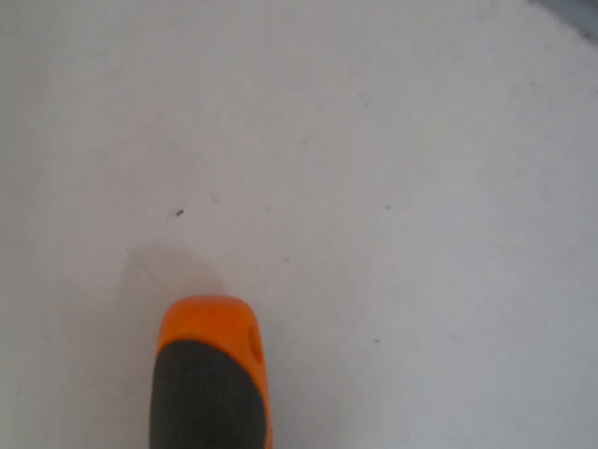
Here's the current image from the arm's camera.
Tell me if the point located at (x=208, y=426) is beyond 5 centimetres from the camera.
yes
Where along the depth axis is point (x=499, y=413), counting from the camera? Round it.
10 centimetres
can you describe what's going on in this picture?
an orange and black object with a rounded end, maybe a tool handle, pokes in from the bottom edge, left of center. behind it is a plain pale surface with a few small dark specks and marks. a bit of something grey shows in the top right corner.
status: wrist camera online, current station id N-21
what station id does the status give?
the station id is N-21.
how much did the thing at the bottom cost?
can't tell from the photo
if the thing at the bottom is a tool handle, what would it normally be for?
gripping the tool by hand
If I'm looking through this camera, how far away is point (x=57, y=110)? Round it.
10 centimetres
